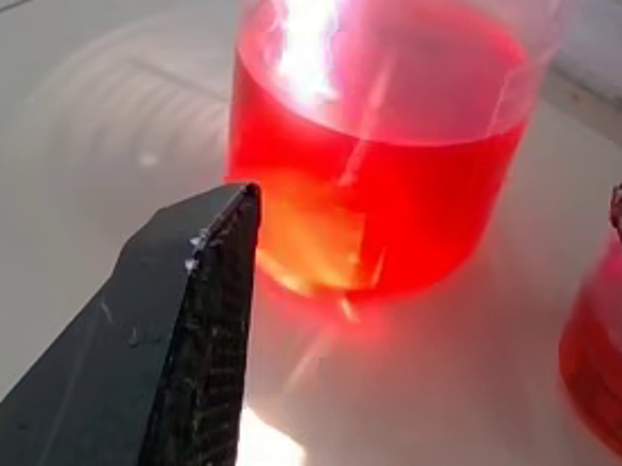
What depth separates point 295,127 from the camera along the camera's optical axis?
0.23m

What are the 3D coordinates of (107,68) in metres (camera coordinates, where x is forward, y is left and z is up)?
(0.324, 0.074, 0.060)

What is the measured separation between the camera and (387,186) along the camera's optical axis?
23.2 centimetres

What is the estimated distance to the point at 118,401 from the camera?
0.07 meters

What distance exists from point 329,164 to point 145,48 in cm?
13.5

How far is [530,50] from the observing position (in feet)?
0.70

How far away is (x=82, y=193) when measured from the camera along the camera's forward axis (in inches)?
10.96

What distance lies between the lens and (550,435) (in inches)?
9.48

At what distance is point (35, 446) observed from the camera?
0.212 ft

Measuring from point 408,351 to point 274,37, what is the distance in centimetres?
9.5

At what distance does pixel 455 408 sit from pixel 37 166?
0.15m

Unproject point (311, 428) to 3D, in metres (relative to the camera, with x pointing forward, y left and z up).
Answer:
(0.234, 0.000, -0.049)

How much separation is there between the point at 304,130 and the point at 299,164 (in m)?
0.01

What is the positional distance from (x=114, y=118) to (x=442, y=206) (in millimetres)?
125

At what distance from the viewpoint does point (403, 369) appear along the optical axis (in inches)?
9.81

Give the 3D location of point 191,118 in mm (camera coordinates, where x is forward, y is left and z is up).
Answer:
(312, 42, 40)

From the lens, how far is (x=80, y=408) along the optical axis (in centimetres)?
6.6

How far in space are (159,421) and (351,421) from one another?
17.6 centimetres
